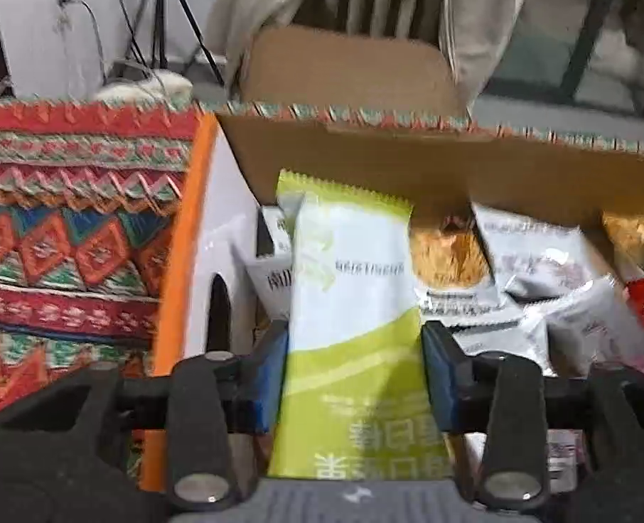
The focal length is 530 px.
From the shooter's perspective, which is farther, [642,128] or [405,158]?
[642,128]

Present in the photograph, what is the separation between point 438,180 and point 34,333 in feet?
0.737

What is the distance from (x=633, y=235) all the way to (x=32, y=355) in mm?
352

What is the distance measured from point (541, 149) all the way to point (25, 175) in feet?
1.029

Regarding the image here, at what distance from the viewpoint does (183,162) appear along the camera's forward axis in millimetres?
323

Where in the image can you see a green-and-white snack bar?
(350, 297)

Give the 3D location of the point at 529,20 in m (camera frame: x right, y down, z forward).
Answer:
(0.769, -0.887, 1.725)

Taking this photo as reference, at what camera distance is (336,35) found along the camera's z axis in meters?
0.929

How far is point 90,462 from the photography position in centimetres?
6.5

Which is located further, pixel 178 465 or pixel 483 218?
pixel 483 218

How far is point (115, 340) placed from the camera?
235 millimetres

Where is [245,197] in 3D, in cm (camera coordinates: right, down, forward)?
(-3.9, -3.2, 27.0)

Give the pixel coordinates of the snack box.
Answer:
[192,241]

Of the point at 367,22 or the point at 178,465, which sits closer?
the point at 178,465

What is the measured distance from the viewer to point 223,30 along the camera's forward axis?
0.958 meters

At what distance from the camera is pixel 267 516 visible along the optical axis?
0.194 feet

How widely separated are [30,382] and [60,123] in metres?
0.200

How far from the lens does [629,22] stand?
80.50 inches

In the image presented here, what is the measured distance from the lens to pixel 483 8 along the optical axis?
89.9 centimetres
